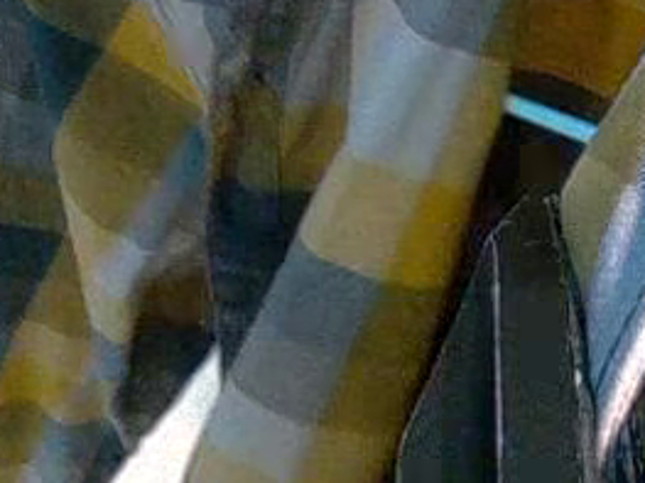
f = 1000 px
[INFO] the spot at pixel x=236, y=8–the spot at pixel x=425, y=197 distance (centimetres): 5.3
[INFO] greater camera distance (the spot at pixel x=425, y=197, the spot at pixel x=543, y=356): spot at pixel x=425, y=197
[INFO] the spot at pixel x=126, y=226 camera range (centimetres): 29.4
[INFO] more remote of the spot at pixel x=400, y=167 and the spot at pixel x=236, y=8: spot at pixel x=236, y=8
